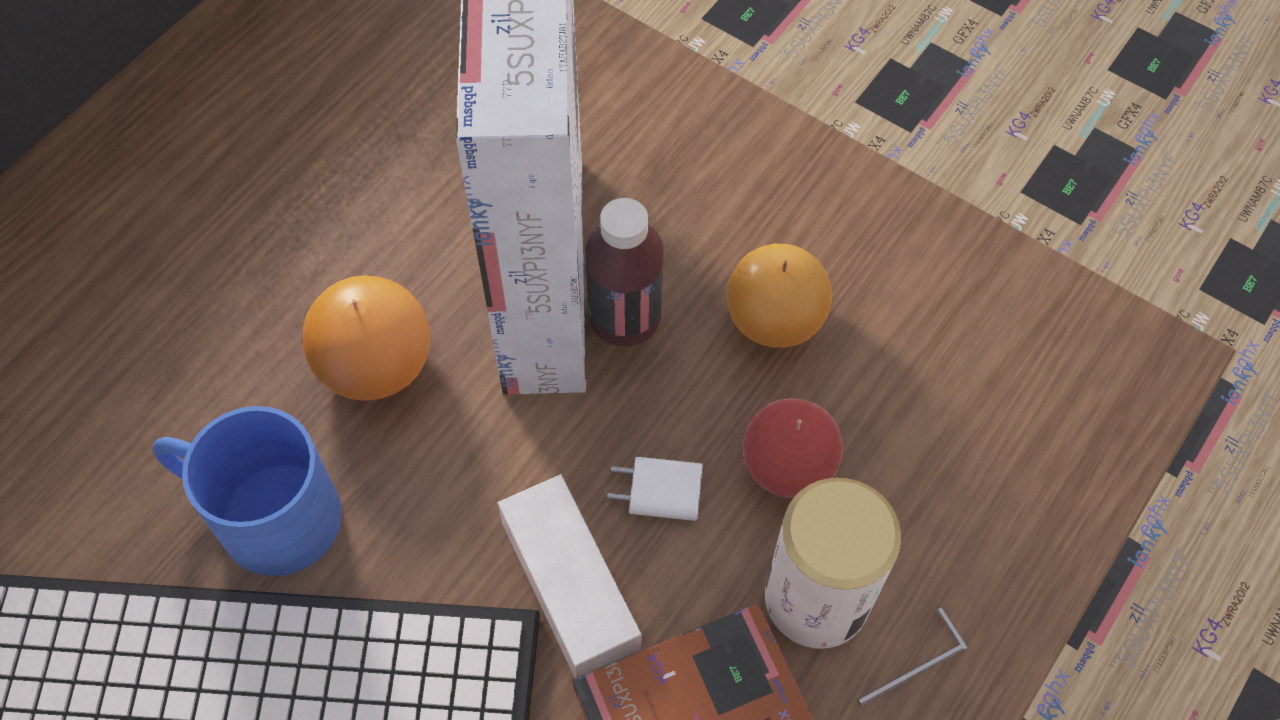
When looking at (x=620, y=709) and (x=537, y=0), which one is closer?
(x=537, y=0)

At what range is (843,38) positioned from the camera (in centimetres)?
221.8

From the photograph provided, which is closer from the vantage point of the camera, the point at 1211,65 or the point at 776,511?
the point at 776,511

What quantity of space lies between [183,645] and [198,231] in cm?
31.6

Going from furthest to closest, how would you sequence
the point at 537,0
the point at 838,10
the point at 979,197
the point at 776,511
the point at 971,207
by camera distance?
1. the point at 838,10
2. the point at 979,197
3. the point at 971,207
4. the point at 776,511
5. the point at 537,0

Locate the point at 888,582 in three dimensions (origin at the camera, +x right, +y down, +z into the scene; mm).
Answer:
(159, 142, 871)

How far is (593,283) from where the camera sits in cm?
89.5

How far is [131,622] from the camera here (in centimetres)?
84.1

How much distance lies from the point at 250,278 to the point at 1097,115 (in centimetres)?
157.4

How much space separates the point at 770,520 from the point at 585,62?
1.325 ft

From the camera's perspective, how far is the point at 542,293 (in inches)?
32.12

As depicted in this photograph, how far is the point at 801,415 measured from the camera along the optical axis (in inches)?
33.92

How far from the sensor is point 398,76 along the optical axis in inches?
41.84

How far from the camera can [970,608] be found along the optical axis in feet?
2.830

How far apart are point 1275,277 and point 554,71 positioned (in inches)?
64.24

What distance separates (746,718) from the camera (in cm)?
80.6

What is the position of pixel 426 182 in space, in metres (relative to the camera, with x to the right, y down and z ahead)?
(-0.159, -0.132, 1.015)
